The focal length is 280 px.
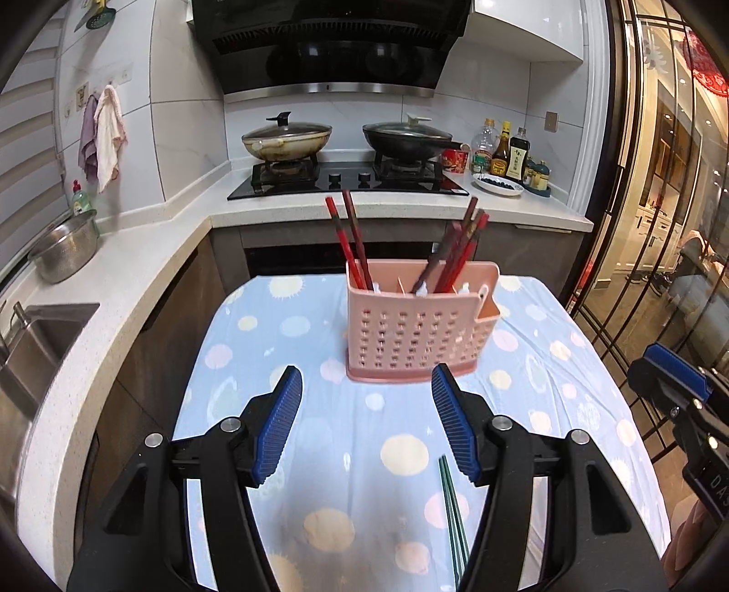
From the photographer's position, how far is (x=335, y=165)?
1.043m

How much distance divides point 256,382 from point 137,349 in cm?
25.7

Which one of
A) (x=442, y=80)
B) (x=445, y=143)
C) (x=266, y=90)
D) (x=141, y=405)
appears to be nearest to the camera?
(x=141, y=405)

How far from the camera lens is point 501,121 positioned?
1.065 m

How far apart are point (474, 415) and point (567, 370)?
0.417m

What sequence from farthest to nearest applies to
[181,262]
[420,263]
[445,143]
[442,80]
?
[442,80] > [445,143] > [181,262] > [420,263]

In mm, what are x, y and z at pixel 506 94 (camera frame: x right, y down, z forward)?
(690, -979, 972)

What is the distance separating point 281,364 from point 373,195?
22.07 inches

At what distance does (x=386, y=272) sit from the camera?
0.323m

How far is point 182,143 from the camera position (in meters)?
0.654

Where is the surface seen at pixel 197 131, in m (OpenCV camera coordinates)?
(-0.591, -0.577, 0.729)

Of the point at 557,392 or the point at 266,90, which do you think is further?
the point at 266,90

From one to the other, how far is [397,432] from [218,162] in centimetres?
117.2

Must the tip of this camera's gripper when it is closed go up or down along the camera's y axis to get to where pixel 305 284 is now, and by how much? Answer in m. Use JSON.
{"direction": "up", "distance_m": 0.054}

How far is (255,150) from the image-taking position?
766mm

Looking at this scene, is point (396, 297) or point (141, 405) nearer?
point (396, 297)

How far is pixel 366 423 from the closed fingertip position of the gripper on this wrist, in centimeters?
20.9

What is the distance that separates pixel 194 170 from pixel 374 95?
0.787 meters

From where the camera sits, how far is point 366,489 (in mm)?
240

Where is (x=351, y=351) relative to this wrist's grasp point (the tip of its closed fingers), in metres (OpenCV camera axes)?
(-0.016, 0.032, 0.197)

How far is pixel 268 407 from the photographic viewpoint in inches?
3.42

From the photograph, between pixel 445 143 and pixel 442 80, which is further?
pixel 442 80

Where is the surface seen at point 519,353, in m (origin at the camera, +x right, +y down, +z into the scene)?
(0.247, 0.092, 0.395)

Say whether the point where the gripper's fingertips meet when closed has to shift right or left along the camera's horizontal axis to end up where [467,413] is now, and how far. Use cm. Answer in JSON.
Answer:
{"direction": "right", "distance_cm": 3.4}

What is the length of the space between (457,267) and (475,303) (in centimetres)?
5.6

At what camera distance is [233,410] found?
300 mm

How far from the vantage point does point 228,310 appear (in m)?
0.446
